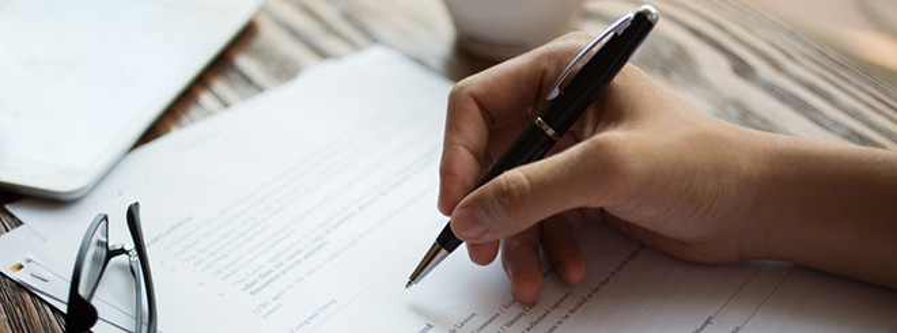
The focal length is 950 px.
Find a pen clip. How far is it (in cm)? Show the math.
Location: (587, 50)
Endpoints: (545, 97), (632, 14)
Apparent size = √((632 - 545)² + (97 - 14)²) = 120 px
Actual size ≈ 4.0 cm
Depth = focal length × actual size / apparent size = 950 × 4.0 / 120 = 31.7 cm
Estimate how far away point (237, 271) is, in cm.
35.7
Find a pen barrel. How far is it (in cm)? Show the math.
Location: (507, 161)
Endpoints: (439, 245), (542, 129)
Apparent size = √((542 - 439)² + (245 - 129)²) = 155 px
Actual size ≈ 5.5 cm
Depth = focal length × actual size / apparent size = 950 × 5.5 / 155 = 33.7 cm
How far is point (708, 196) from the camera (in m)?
0.331
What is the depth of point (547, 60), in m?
0.362
